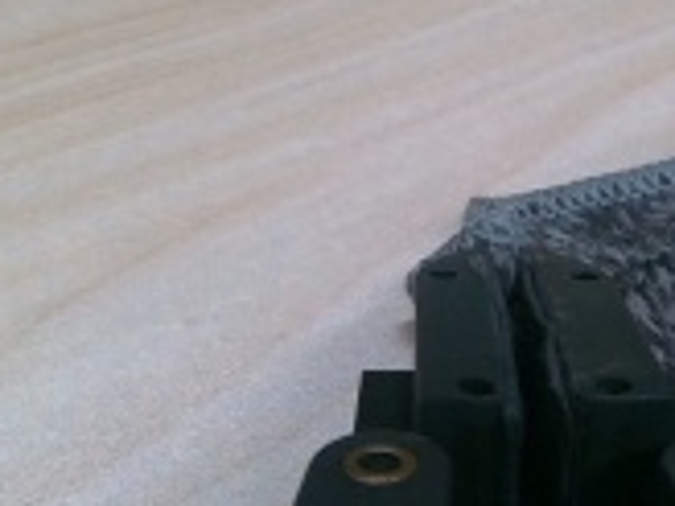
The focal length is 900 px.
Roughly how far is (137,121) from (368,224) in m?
0.040

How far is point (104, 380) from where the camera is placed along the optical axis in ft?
0.382

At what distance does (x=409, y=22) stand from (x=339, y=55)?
1.4 cm

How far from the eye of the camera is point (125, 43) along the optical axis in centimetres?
14.9

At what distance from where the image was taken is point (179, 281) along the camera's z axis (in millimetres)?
124

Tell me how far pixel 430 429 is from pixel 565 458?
12mm

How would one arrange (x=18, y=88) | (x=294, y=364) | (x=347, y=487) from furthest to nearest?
(x=18, y=88), (x=294, y=364), (x=347, y=487)

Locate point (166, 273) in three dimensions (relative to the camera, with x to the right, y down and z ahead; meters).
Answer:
(-0.023, 0.003, 0.125)

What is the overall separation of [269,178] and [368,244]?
0.061 ft

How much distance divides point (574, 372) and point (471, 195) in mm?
56

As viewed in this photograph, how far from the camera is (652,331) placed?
0.324 ft

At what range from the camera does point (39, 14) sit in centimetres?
15.3

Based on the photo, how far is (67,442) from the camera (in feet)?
0.368

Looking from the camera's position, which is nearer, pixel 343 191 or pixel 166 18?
pixel 343 191

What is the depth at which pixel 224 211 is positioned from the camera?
0.427 ft

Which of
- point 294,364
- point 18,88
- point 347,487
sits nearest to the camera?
point 347,487

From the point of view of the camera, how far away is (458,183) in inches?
5.18

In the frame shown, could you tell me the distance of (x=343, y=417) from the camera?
0.112 m

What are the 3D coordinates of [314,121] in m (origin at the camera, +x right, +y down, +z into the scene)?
(-0.003, -0.020, 0.139)

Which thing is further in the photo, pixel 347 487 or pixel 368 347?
pixel 368 347

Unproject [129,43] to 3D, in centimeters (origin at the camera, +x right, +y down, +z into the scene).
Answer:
(-3.3, -3.4, 14.9)

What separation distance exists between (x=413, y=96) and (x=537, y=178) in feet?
0.080

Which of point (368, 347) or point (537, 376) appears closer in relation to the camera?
point (537, 376)
